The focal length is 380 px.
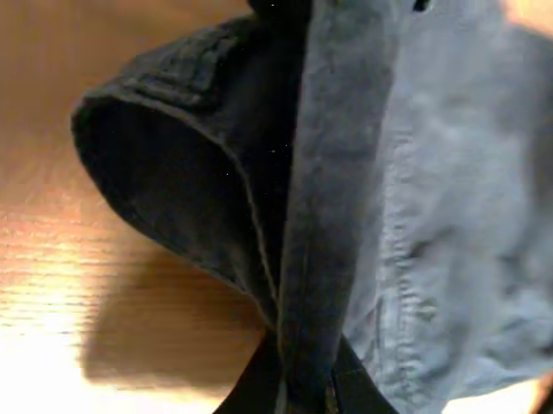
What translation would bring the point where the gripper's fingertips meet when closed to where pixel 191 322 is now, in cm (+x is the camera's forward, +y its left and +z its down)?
(7.8, 4.4, 1.9)

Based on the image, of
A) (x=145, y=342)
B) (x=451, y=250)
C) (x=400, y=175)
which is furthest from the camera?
(x=451, y=250)

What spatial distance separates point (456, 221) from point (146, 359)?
0.230 m

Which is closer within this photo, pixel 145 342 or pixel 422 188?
pixel 145 342

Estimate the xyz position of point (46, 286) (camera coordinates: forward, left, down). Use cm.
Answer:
(14.4, 8.5, 3.0)

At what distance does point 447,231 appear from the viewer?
0.271 m

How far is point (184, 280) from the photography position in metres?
0.170

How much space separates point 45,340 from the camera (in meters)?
0.146

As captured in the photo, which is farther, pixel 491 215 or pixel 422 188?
pixel 491 215

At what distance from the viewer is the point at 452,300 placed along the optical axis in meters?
0.280

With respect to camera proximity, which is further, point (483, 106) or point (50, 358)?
point (483, 106)

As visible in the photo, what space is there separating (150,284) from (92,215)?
37 millimetres

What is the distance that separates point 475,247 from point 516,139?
0.109m

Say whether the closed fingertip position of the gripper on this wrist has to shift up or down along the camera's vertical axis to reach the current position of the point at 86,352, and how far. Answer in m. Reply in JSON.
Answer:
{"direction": "down", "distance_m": 0.024}

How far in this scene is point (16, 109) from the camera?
13.4 cm

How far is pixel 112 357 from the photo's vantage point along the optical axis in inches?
6.22

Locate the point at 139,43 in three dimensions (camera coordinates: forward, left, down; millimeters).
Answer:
(150, 53, -64)

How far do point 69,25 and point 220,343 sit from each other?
0.145 m

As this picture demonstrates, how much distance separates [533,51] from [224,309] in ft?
1.105

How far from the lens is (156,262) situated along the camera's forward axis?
0.163 m

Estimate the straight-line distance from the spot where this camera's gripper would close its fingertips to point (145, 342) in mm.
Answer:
96

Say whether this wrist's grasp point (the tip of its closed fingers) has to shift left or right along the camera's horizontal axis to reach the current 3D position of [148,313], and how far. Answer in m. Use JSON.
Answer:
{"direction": "left", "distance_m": 0.061}

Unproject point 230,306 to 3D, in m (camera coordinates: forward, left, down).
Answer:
(0.183, 0.022, 0.048)

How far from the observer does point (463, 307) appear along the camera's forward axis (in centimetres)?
28.7

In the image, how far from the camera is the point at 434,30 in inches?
9.24

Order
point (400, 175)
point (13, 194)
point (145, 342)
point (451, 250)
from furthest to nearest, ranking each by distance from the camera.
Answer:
point (451, 250)
point (400, 175)
point (145, 342)
point (13, 194)
